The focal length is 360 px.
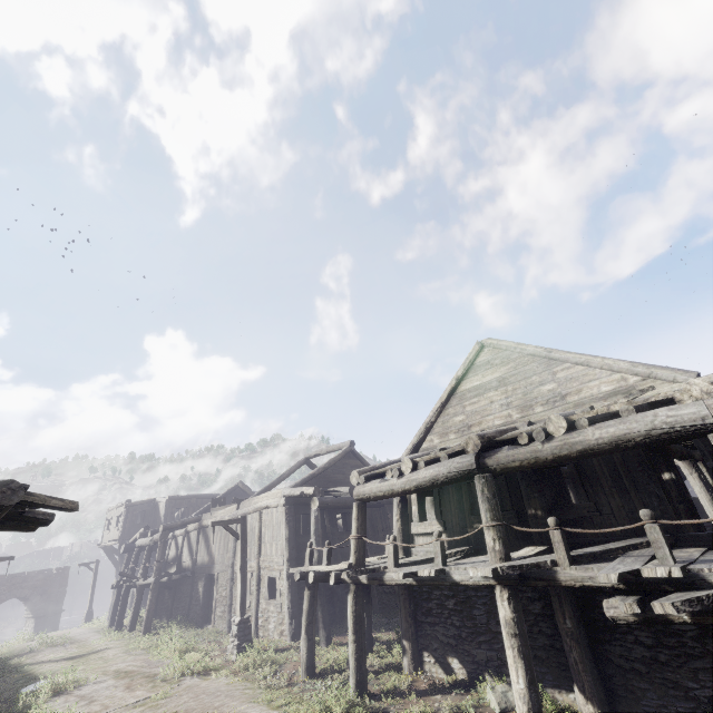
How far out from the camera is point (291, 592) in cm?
1495

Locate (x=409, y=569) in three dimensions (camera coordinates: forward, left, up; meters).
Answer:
(8.45, -1.25, -5.05)

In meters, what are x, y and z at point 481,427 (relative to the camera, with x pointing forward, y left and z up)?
(11.20, -3.94, -2.22)

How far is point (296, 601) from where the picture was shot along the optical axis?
48.8 ft

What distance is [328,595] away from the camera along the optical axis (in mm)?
16297

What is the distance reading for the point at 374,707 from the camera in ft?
27.8

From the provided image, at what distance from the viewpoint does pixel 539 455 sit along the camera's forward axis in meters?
7.37

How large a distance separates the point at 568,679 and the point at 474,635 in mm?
2252

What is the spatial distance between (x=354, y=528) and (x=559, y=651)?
549 centimetres

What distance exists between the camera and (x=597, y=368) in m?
9.03

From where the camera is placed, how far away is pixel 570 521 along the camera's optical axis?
28.0 feet

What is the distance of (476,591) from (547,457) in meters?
4.82

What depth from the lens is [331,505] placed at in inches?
635

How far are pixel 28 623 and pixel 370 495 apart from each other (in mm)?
43763

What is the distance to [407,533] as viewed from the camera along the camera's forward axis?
11.8m

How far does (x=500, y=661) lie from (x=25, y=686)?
16.5 meters

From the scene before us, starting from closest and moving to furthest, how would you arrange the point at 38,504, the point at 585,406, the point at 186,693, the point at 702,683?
the point at 38,504, the point at 702,683, the point at 585,406, the point at 186,693

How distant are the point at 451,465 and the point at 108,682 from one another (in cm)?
1367

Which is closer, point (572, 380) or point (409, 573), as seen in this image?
point (409, 573)

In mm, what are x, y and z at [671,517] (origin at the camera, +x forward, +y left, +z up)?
(7262, -6411, -3279)

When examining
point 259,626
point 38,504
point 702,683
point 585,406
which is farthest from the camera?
point 259,626

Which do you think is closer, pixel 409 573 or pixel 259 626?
pixel 409 573
